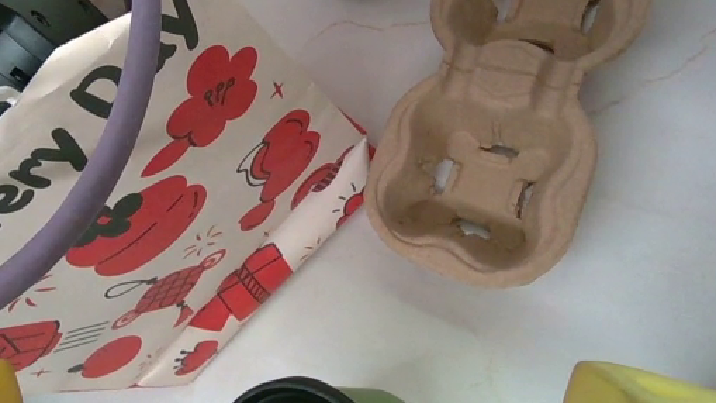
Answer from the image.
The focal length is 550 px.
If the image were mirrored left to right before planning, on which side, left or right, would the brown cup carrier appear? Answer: left
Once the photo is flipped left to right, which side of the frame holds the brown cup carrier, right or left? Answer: left
